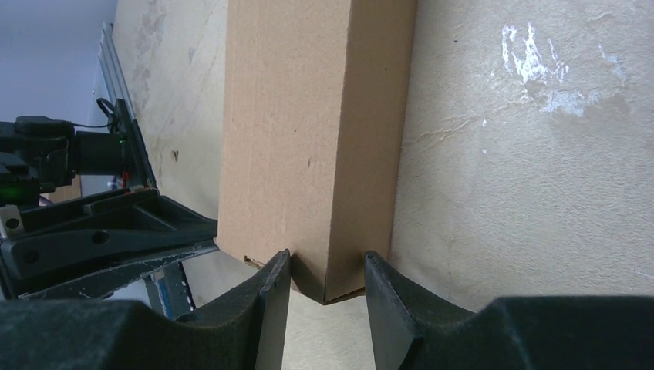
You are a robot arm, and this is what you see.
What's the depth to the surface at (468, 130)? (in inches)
5.7 in
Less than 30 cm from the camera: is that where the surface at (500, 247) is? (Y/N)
Y
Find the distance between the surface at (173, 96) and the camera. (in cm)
38.9 cm
